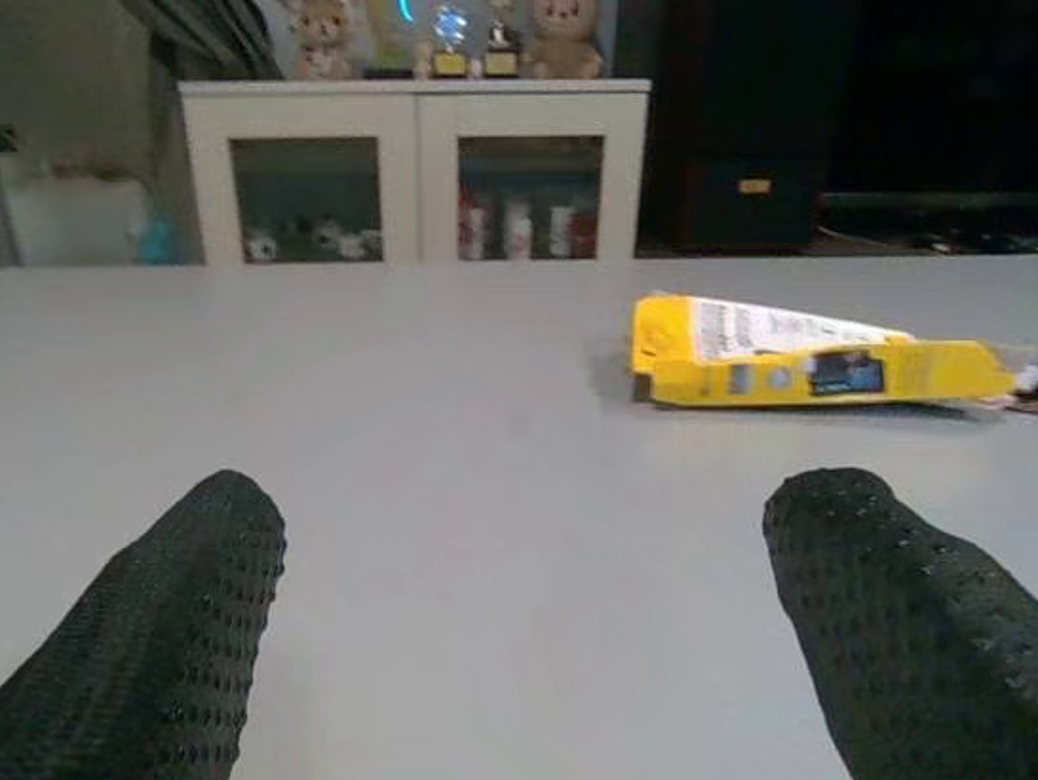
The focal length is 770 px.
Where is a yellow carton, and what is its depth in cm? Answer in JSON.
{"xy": [793, 356], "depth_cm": 42.1}
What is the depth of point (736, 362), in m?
0.42
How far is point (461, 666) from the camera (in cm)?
25.0
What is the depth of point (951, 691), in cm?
6.5
